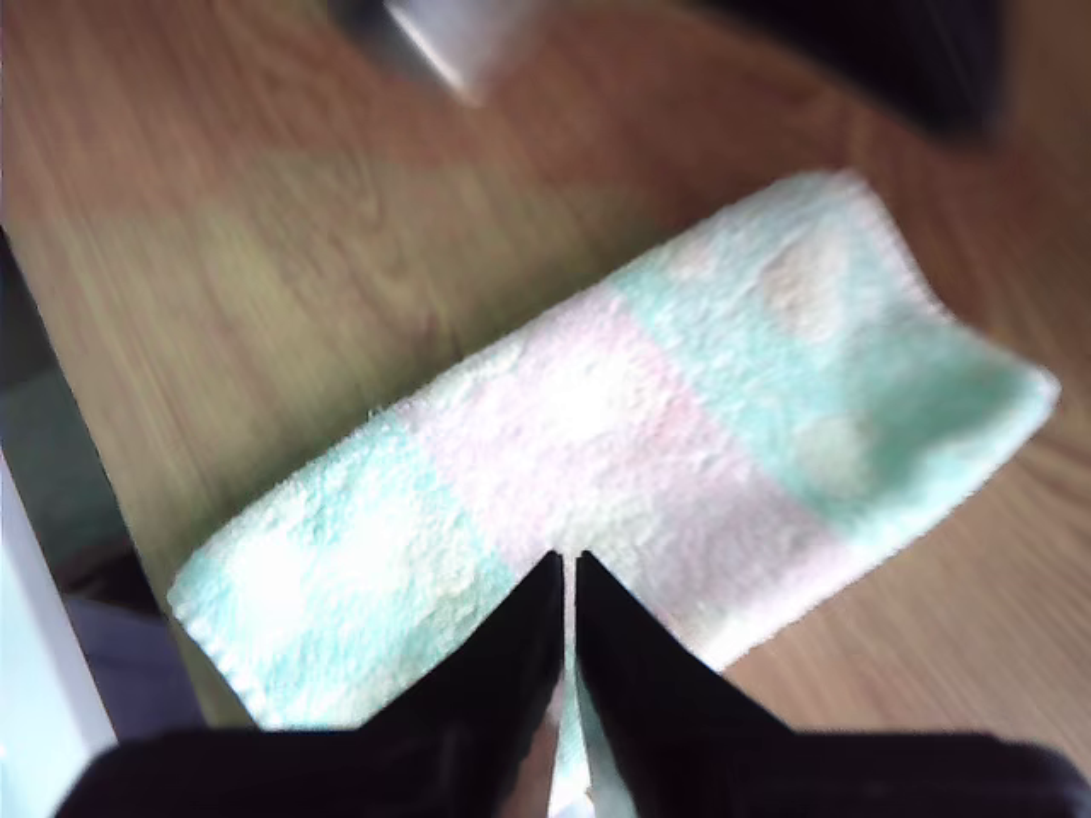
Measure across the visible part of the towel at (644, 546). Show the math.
True size: about 11.7 cm
Endpoints: (511, 332), (722, 669)
Size in pixels = sqrt((722 - 511)^2 + (669 - 332)^2) = 398 px
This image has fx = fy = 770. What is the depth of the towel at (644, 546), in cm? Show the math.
Distance = focal length * true size / size in pixels = 770 * 11.7 / 398 = 22.6 cm
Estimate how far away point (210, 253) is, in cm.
27.0
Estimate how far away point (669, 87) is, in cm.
29.1
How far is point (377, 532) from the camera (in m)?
0.226
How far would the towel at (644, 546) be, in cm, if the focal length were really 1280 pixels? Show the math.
Distance = focal length * true size / size in pixels = 1280 * 11.7 / 398 = 37.6 cm
